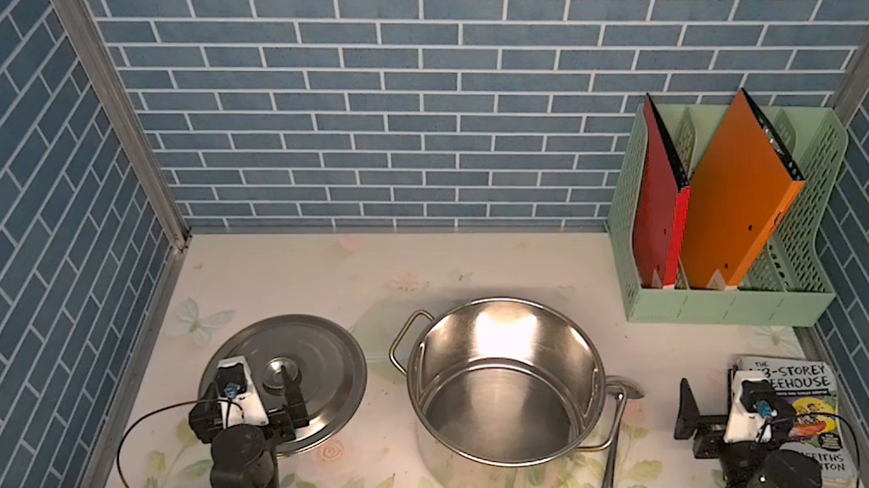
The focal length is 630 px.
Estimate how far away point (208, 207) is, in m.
1.22
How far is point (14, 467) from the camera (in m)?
0.80
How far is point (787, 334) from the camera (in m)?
1.09
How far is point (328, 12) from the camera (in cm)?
92.8
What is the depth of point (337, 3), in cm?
91.9
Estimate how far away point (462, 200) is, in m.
1.21
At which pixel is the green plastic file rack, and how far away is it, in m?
(787, 281), 1.152 m
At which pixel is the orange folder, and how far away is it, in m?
(737, 195), 1.019 m
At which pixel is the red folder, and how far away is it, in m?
(660, 221), 1.035 m
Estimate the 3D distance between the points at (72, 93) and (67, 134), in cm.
6.8
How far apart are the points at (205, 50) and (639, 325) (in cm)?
83.8
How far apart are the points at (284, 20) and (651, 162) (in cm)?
61.3
